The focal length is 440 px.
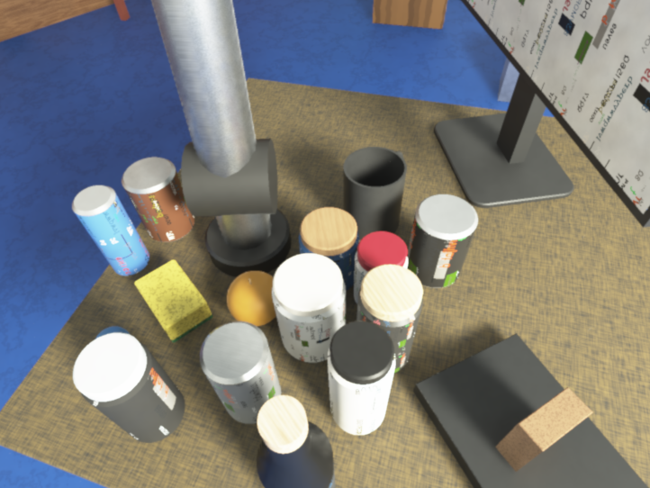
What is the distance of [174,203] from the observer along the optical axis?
2.030 feet

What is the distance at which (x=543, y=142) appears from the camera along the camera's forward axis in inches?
30.26

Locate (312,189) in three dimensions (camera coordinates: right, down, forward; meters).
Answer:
(-0.020, -0.090, 0.730)

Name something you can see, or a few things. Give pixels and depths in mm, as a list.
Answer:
- jar [331, 239]: 529 mm
- can [240, 369]: 405 mm
- sponge [174, 300]: 555 mm

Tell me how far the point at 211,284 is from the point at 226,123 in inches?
9.66

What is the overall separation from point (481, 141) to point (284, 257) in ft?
1.342

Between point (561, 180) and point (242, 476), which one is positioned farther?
point (561, 180)

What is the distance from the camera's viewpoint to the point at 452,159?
74.9cm

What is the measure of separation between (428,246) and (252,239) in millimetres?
231

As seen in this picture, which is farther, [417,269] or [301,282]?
[417,269]

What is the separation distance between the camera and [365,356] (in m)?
0.379

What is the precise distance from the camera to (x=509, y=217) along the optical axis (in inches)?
26.63

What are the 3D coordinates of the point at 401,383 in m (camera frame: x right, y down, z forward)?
(0.089, 0.163, 0.518)

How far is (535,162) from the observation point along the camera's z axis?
2.419 ft

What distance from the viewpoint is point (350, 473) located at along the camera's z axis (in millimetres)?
459

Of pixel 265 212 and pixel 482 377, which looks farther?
pixel 265 212

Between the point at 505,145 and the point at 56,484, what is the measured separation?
4.556 feet

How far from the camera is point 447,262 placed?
551mm
